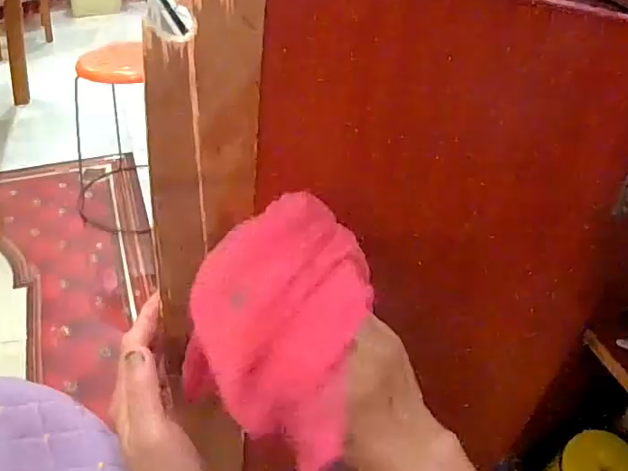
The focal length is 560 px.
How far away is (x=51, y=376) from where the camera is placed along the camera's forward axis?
962mm

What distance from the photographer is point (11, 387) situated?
0.464 m

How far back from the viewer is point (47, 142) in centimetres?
170.3

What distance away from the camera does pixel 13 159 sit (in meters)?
1.550

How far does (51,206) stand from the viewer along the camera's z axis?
1.341 meters

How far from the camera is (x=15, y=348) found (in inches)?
39.13

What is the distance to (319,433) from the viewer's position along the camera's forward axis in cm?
27.0

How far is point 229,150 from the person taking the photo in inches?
11.38

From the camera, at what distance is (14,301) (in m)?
1.084
